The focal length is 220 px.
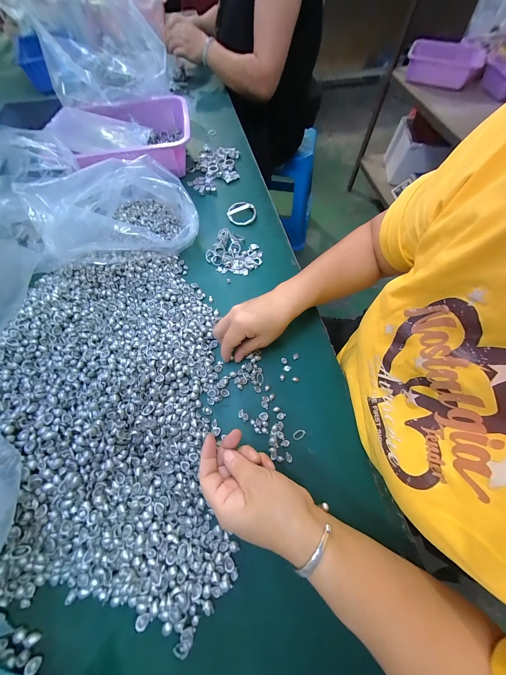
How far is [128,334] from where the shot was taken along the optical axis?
340mm

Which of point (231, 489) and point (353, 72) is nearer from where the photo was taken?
point (231, 489)

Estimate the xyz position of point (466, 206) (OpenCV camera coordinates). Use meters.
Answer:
(0.165, -0.102, 0.170)

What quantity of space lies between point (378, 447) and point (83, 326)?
0.414 metres

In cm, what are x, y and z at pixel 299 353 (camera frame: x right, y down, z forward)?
(7.0, 2.5, 33.4)

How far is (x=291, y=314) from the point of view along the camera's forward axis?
300 millimetres

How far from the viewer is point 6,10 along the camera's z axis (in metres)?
0.853

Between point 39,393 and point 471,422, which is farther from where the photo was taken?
point 39,393

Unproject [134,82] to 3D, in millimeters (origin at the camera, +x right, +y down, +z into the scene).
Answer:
(-272, -585, 505)

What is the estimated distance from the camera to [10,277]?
40.0cm

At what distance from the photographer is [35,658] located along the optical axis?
20.9 centimetres

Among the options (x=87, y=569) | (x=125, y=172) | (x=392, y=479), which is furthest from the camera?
(x=125, y=172)

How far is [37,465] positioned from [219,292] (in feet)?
1.048

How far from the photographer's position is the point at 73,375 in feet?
0.999

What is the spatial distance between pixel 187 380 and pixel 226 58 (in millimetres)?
885

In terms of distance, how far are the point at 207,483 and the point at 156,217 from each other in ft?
1.456

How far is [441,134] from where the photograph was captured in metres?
1.049

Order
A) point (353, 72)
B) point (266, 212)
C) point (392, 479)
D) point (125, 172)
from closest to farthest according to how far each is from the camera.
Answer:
point (392, 479) < point (125, 172) < point (266, 212) < point (353, 72)

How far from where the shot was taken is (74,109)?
512 millimetres

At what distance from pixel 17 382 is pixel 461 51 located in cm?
171.9

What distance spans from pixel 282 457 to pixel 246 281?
0.284m

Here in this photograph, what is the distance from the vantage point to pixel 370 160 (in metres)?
1.291

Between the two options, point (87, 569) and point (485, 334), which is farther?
point (87, 569)
